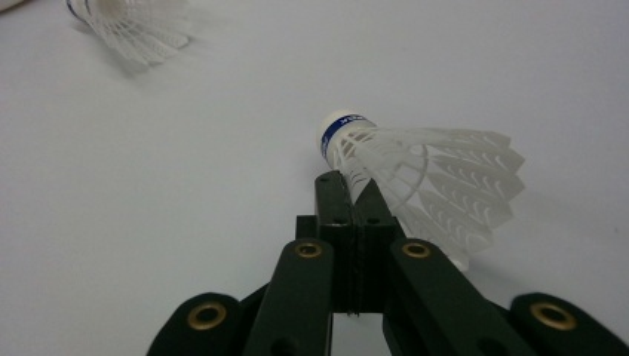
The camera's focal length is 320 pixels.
Depth reading at the shuttlecock seen at (416, 184)?
Answer: 12.3 centimeters
How much farther from the viewer is the spot at (43, 150) than the spot at (380, 226)?
Answer: 10.8 centimeters
Estimate the distance that separates the spot at (380, 226) and the shuttlecock seen at (416, 184).
Answer: 5.3 centimeters
What's the distance from my viewpoint to the spot at (203, 287)?
Answer: 13.5 centimeters
